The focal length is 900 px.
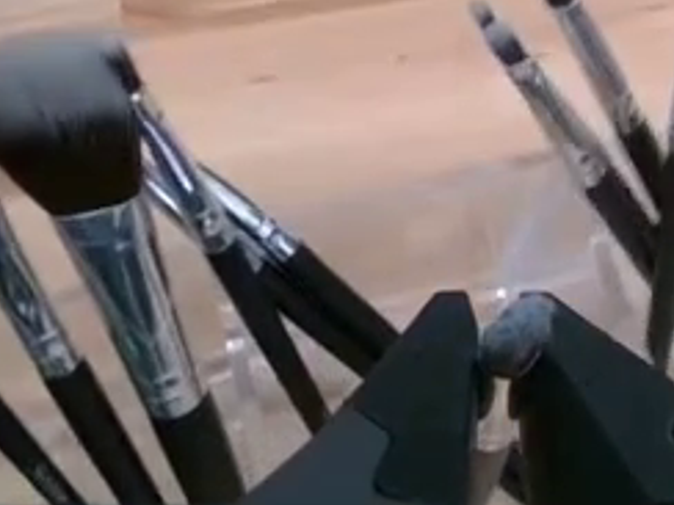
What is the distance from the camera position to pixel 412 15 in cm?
26.2

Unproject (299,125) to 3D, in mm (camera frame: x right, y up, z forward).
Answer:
(-10, 37, 257)

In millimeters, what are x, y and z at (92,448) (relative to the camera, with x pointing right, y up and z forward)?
(-43, -35, 167)

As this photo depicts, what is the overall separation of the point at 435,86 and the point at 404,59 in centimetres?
1.3

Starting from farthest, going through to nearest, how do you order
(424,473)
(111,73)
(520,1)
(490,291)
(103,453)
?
(520,1) → (490,291) → (103,453) → (111,73) → (424,473)

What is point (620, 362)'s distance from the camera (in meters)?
0.083

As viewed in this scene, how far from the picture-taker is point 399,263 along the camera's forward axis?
24.4 cm

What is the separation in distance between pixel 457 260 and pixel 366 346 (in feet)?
0.293

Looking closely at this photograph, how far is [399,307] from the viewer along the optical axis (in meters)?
0.241

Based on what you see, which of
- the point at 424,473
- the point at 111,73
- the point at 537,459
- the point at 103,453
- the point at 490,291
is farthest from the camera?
the point at 490,291

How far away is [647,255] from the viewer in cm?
17.0

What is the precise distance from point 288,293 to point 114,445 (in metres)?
0.043

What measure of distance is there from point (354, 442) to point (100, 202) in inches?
3.04

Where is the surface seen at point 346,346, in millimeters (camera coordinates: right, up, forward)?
(2, -16, 161)

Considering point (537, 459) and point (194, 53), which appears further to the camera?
point (194, 53)

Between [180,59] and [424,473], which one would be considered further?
[180,59]

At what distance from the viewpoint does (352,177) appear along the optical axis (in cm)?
25.2

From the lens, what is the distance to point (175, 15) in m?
0.268

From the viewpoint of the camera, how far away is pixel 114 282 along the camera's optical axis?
0.141 m

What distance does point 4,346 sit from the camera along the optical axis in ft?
0.794

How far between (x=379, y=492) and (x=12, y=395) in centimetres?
19.5

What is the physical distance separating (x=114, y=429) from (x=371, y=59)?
0.450 feet

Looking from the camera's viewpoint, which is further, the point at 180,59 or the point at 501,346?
the point at 180,59
